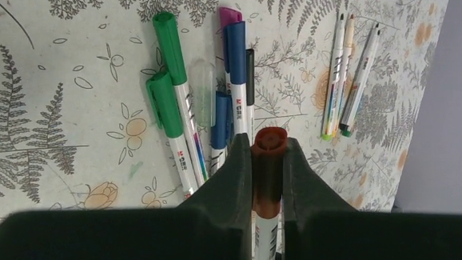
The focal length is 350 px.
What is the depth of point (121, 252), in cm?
3.2
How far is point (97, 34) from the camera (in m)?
0.17
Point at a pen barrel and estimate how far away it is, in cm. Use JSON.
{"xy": [183, 96], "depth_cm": 21.1}
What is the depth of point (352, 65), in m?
0.40
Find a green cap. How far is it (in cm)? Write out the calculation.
Position in the image: (165, 22)
Opposite edges: (161, 12), (182, 83)
Apparent size = sqrt((182 - 161)^2 + (83 - 12)^2) = 74 px
True size: about 4.2 cm
Depth = focal length * true size / apparent size = 350 * 4.2 / 74 = 19.9 cm
